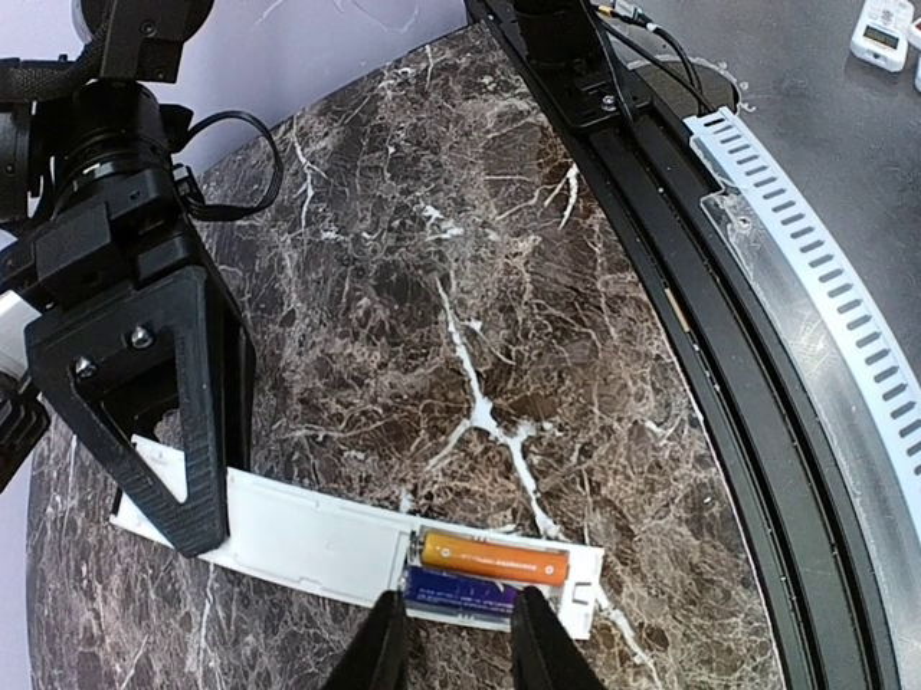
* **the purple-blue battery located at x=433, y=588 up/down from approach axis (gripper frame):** down: 1 in
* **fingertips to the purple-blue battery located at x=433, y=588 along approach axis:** 1 in
